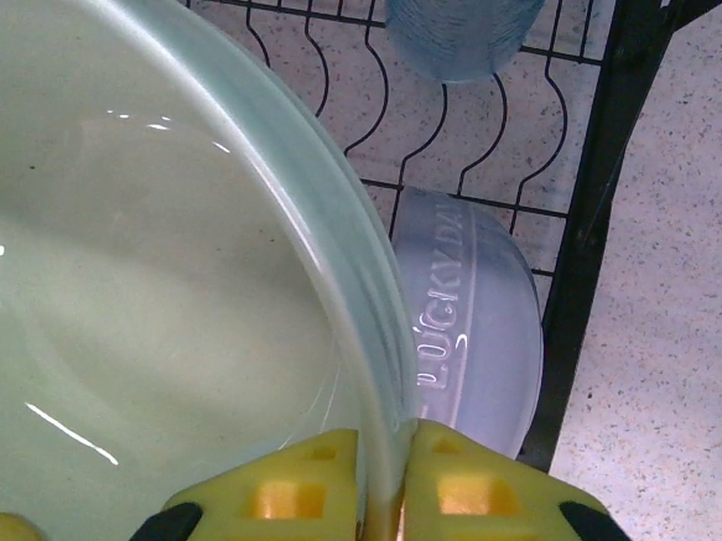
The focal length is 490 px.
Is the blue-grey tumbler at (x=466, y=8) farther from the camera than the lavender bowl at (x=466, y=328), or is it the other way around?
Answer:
I'd go with the blue-grey tumbler.
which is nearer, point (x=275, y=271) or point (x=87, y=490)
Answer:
Looks like point (x=275, y=271).
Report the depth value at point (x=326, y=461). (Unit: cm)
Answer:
I'd estimate 7.5 cm.
